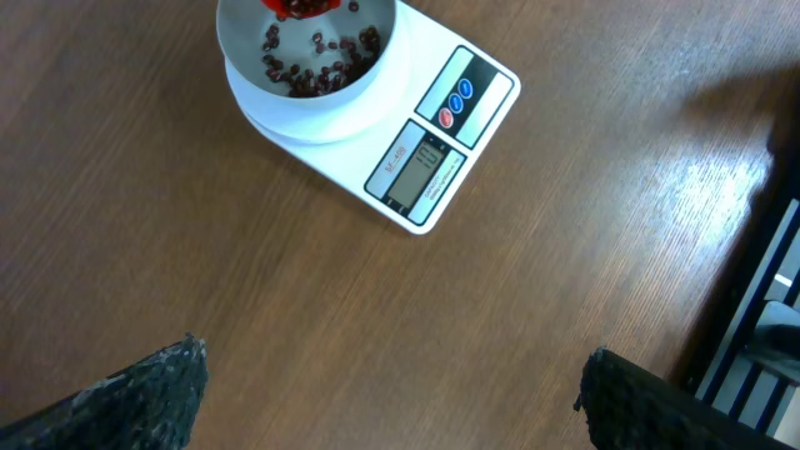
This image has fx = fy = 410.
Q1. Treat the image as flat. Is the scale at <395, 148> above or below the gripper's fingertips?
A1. Above.

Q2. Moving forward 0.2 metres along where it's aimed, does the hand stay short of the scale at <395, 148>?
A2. Yes.

